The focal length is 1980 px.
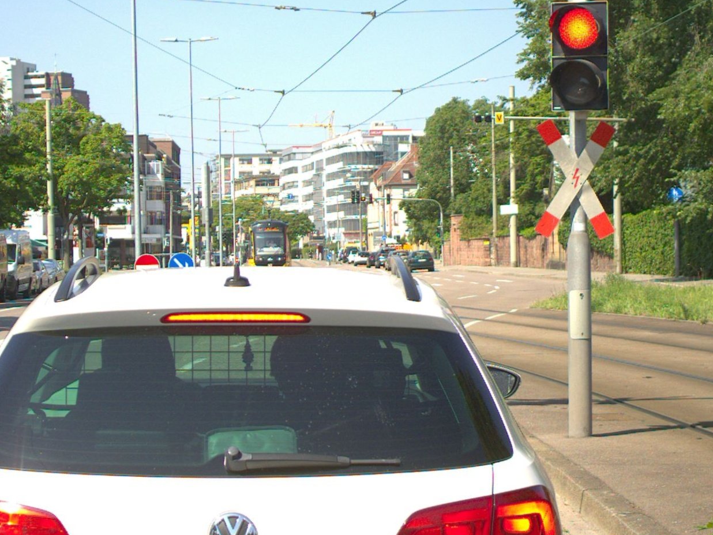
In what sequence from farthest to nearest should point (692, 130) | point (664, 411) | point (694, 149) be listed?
point (692, 130) > point (694, 149) > point (664, 411)

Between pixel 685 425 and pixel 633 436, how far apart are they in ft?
3.55

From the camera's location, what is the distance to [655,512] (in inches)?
398

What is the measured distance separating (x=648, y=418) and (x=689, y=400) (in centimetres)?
195

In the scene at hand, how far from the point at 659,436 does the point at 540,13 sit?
50.5 m

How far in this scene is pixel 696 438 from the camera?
13.8 meters

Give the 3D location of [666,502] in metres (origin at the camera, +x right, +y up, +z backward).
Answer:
(1.64, -1.24, -10.54)

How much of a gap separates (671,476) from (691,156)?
52597 millimetres

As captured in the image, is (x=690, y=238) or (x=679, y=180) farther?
(x=690, y=238)

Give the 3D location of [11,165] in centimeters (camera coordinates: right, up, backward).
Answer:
(-1305, 385, -7448)

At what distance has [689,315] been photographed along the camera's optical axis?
113 ft

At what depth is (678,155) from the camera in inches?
2354

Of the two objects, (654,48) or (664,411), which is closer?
(664,411)

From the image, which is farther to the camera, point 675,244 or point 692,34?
point 675,244

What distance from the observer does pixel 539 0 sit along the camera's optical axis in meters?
63.2

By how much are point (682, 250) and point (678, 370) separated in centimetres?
5085

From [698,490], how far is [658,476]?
778 mm

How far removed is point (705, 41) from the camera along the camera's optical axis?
57.5 m

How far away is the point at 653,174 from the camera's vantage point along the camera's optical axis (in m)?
59.8

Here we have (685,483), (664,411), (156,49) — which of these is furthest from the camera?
(156,49)

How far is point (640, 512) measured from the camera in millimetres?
10161

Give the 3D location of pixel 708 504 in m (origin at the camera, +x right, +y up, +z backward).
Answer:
(1.84, -1.23, -10.39)

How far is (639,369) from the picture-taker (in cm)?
2174
